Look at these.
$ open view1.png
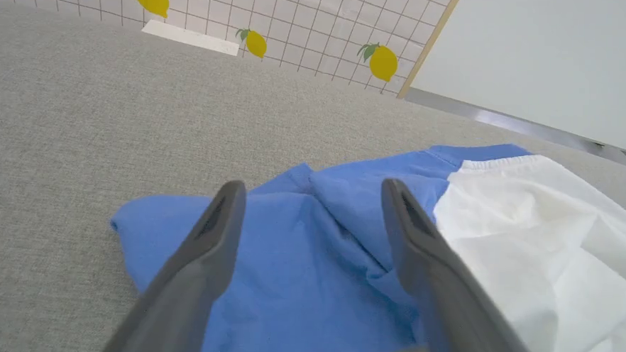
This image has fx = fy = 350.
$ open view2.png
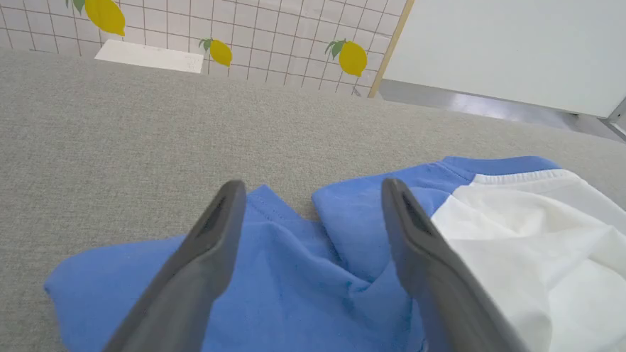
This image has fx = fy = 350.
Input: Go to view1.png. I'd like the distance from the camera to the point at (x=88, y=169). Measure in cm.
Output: 21cm
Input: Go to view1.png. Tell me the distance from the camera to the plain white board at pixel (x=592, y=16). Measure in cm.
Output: 100cm
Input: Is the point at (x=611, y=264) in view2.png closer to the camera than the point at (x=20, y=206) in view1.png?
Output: no
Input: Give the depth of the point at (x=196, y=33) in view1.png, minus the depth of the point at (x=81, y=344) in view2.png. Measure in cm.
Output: 68cm
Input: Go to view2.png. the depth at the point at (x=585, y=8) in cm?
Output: 106cm
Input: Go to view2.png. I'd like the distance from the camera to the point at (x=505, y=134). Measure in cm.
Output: 45cm
